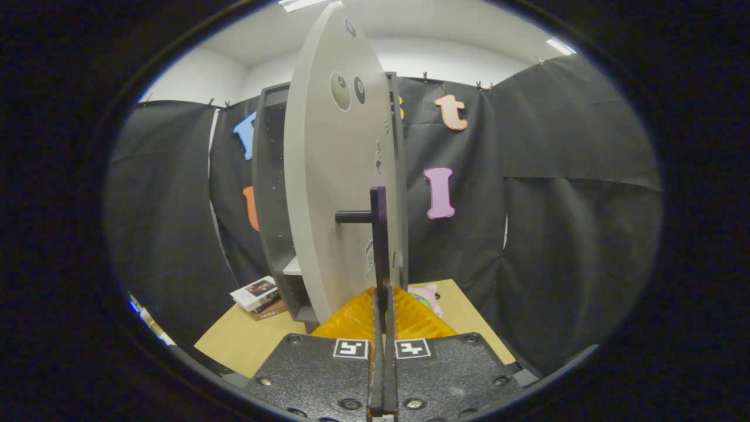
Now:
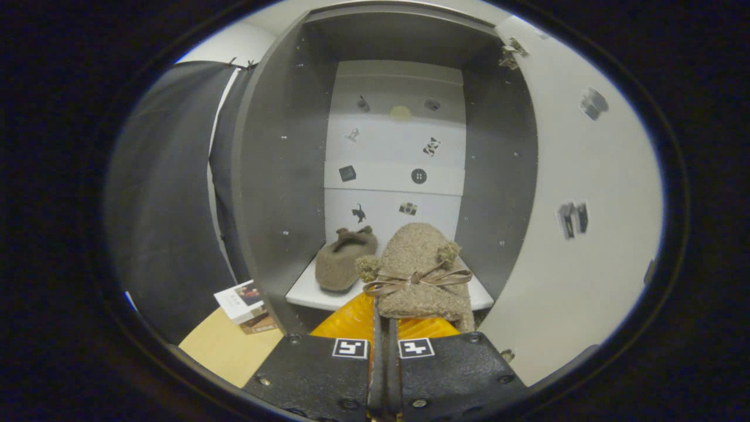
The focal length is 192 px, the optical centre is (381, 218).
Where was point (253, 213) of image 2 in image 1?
[264, 227]
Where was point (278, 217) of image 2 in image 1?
[275, 229]
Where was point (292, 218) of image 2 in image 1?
[282, 230]
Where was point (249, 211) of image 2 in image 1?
[263, 226]
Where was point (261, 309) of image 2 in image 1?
[266, 298]
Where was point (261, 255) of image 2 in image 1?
[269, 247]
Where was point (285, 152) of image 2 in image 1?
[274, 195]
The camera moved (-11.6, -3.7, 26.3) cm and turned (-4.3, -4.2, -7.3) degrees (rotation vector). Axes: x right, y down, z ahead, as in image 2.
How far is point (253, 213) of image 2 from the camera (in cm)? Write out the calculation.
Match in image 1: (264, 227)
Lens distortion: too large to triangulate
Depth by eye ≈ 19.6 cm
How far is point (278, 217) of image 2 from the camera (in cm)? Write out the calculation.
Match in image 1: (275, 229)
Lens distortion: too large to triangulate
Depth by eye ≈ 25.7 cm
